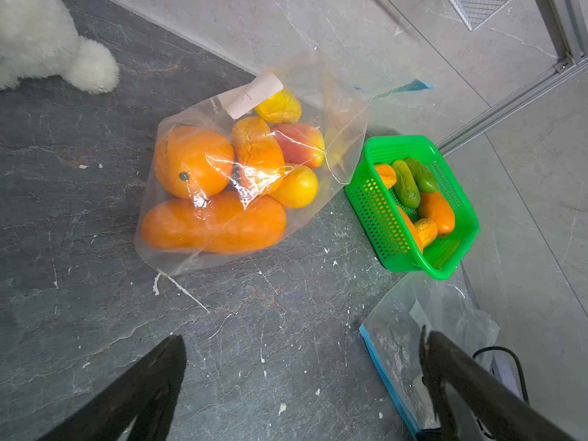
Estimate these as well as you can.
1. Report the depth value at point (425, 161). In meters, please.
Somewhere near 0.660 m.
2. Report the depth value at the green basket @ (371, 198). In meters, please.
Somewhere near 0.441 m.
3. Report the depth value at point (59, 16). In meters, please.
Somewhere near 0.233 m.
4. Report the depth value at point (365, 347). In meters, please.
Somewhere near 0.376 m.
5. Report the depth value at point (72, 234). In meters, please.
Somewhere near 0.239 m.
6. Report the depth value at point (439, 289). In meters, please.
Somewhere near 0.558 m.
